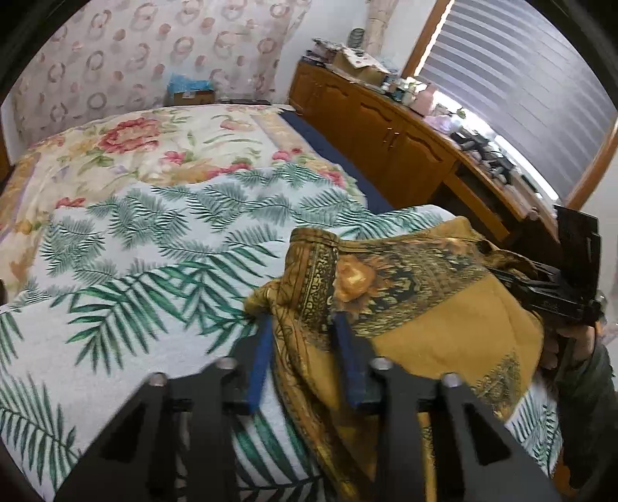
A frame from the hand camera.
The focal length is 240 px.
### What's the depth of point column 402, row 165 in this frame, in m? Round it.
1.15 m

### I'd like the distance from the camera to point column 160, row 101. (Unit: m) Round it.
1.17 m

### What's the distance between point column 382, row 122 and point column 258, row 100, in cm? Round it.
104 cm

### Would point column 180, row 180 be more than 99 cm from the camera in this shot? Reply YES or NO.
NO

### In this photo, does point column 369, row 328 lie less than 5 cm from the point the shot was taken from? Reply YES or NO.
NO

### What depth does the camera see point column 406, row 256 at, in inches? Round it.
6 in

